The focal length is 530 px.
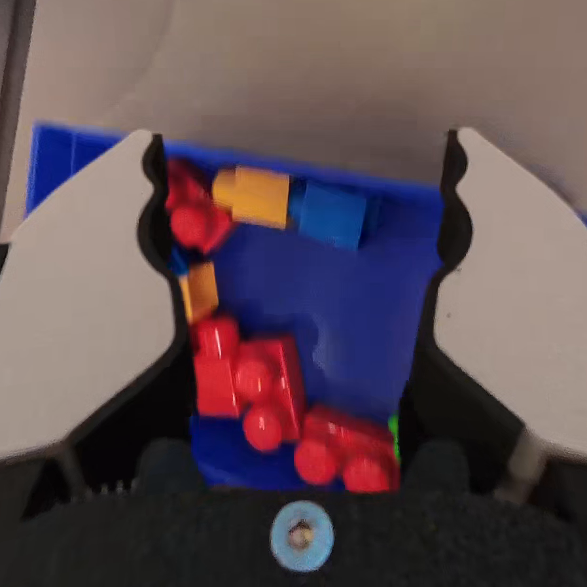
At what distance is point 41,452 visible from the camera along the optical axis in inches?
2.61

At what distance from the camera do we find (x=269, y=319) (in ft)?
1.225

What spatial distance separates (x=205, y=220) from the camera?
33.4 cm

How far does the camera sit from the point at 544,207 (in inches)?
3.70

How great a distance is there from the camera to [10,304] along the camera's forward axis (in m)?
0.081

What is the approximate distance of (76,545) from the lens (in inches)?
2.20

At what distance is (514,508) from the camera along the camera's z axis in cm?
5.7

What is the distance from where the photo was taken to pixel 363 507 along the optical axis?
5.7cm

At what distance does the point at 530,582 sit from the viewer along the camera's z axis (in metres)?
0.053
